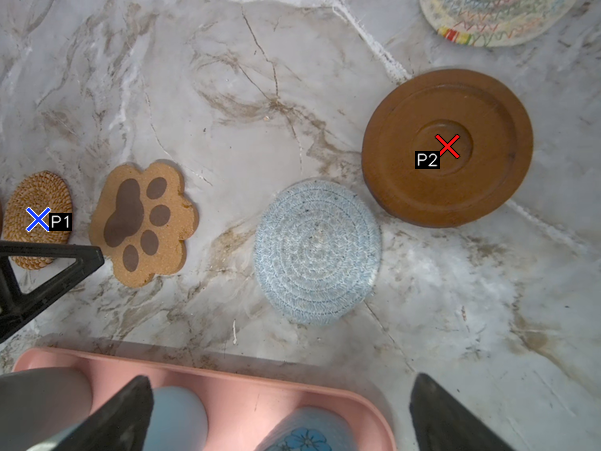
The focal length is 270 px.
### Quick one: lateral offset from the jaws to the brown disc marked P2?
Something like 12.3 centimetres to the right.

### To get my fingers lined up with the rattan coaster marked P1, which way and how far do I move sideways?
I'd say 27.5 centimetres to the left.

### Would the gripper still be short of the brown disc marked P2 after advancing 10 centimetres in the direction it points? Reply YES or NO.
YES

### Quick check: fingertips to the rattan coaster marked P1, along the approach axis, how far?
Roughly 22.5 centimetres ahead of the tips.

